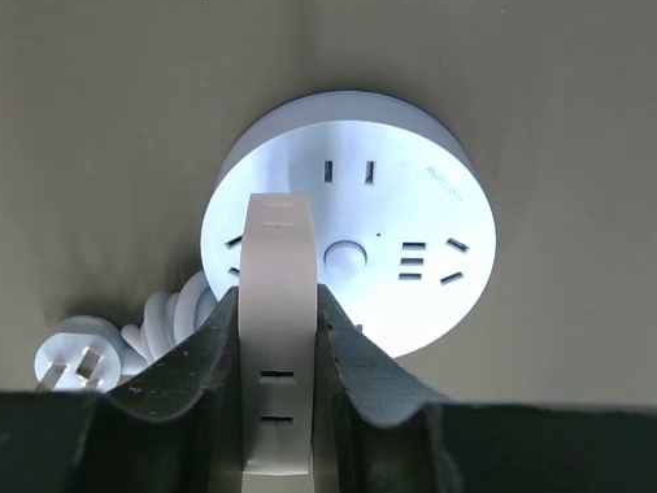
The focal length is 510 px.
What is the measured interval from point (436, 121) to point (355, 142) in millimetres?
40

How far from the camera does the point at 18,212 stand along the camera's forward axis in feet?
0.648

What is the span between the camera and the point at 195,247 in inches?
8.14

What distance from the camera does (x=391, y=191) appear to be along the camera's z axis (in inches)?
6.34

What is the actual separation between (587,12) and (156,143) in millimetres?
150

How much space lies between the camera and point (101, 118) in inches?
6.96

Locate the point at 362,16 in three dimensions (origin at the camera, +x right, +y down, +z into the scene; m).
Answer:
(0.011, -0.073, 0.159)

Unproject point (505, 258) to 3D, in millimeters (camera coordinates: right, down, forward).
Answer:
(71, 5, 210)

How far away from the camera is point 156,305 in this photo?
200mm

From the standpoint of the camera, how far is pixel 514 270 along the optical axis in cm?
21.3

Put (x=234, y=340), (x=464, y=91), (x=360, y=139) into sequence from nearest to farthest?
(x=234, y=340) → (x=360, y=139) → (x=464, y=91)

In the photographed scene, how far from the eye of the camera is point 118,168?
0.187 metres

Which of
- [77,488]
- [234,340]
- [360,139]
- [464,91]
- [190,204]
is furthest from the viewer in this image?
[190,204]

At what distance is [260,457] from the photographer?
114 millimetres

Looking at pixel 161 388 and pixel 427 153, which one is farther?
pixel 427 153

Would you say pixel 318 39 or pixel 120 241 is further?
pixel 120 241

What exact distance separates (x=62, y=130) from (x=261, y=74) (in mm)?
77

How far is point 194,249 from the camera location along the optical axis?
0.208 m

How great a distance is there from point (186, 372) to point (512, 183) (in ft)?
0.486

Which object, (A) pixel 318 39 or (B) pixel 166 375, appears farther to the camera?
(A) pixel 318 39

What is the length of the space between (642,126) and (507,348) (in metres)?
0.108

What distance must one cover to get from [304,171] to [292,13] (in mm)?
51

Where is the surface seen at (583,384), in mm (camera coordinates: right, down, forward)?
(120, 65, 250)
